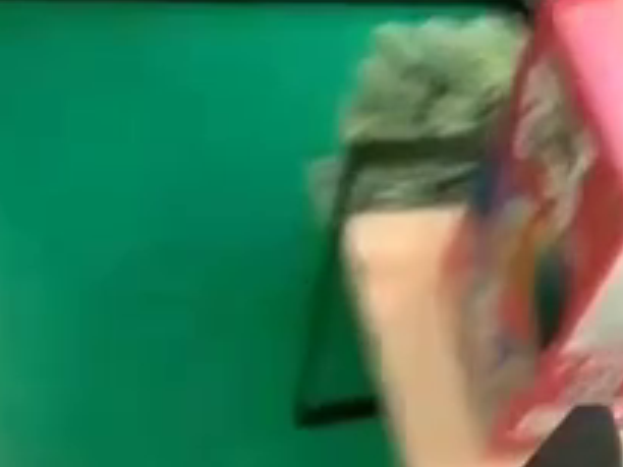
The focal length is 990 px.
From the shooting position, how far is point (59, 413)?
0.46 metres

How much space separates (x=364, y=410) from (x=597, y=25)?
0.889 ft

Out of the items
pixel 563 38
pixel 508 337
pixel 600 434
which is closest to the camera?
pixel 600 434

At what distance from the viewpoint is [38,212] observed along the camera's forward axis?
0.52 meters

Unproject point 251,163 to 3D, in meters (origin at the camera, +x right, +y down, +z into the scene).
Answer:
(-0.028, -0.037, 0.561)

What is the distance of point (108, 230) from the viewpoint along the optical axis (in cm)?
52.1

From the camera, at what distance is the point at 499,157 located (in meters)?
0.28

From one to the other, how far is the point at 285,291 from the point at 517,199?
0.833 ft

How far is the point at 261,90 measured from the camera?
0.60 m

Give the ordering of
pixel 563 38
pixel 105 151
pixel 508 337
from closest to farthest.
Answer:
pixel 563 38 < pixel 508 337 < pixel 105 151

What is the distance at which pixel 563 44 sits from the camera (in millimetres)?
237

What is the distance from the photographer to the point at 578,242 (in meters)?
0.23

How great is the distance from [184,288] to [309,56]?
186 mm

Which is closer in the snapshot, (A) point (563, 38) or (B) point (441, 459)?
(A) point (563, 38)

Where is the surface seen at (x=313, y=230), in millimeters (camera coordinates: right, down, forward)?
(3, -1, 537)

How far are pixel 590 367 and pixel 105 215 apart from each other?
12.55 inches

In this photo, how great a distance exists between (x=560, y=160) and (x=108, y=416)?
27.8cm

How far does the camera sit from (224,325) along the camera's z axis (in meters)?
0.49

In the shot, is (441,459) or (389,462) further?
(389,462)

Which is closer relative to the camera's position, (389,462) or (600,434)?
(600,434)

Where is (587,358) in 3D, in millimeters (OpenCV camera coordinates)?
(73, 33, 255)

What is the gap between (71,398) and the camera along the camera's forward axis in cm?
46.1
